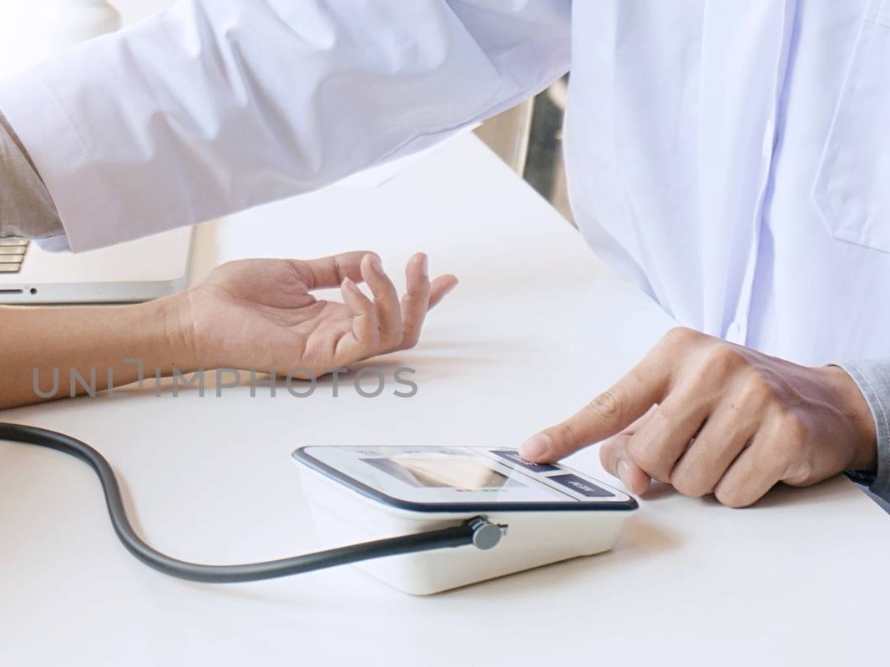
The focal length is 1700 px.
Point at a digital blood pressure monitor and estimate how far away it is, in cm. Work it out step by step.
Pixel: (456, 500)
Opposite edges: (306, 494), (622, 524)
Apparent span = √((622 − 306)² + (524 − 494)²) = 317 px
Physical span ≈ 14.6 cm
Distance = focal length × physical span ÷ apparent span = 1700 × 14.6 ÷ 317 = 78.3 cm
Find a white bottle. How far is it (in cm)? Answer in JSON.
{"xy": [78, 10], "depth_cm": 136.1}
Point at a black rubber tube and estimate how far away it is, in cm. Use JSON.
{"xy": [78, 452], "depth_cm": 89.3}
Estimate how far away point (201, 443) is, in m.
0.908
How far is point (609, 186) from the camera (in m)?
1.099
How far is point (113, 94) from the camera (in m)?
1.035
